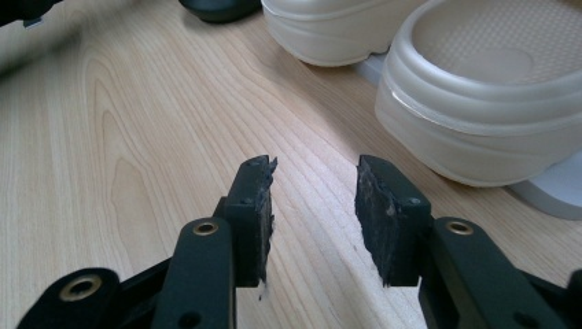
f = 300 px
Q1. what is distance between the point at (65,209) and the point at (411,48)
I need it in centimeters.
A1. 22.2

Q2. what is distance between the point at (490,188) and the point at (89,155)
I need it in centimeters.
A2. 25.7

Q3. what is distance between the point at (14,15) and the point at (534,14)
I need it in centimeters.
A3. 51.1

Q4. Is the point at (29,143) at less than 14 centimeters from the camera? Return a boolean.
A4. False

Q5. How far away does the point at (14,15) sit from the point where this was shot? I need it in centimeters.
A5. 35.8

